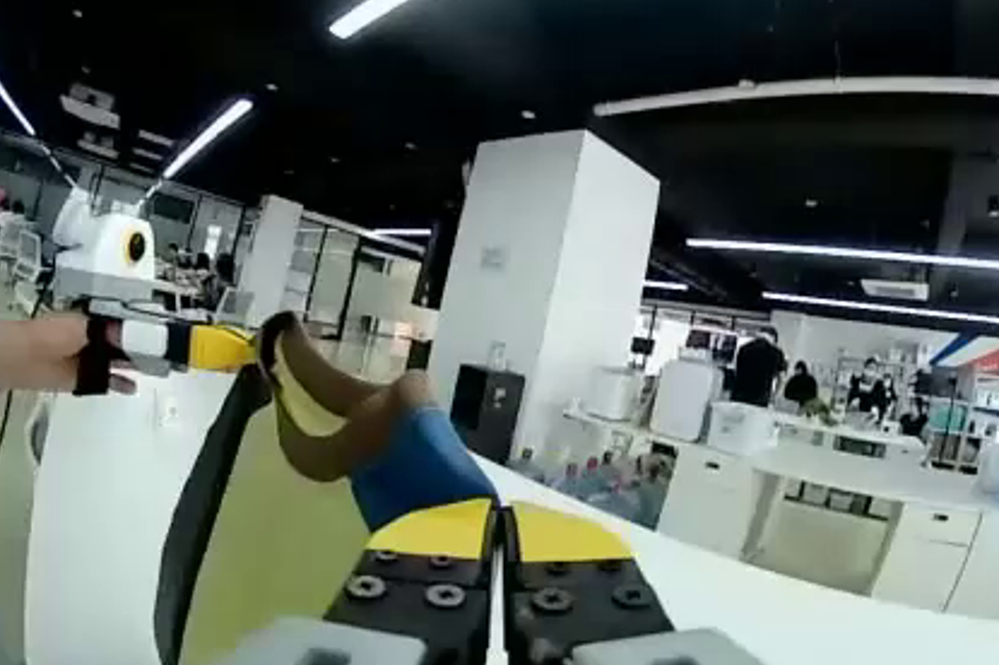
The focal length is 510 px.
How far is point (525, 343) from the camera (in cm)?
299.8
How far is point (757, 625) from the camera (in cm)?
57.6
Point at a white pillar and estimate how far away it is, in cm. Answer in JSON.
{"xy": [550, 259], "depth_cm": 309.0}
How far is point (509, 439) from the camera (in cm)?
280.1
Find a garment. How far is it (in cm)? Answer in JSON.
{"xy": [764, 357], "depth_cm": 344.6}
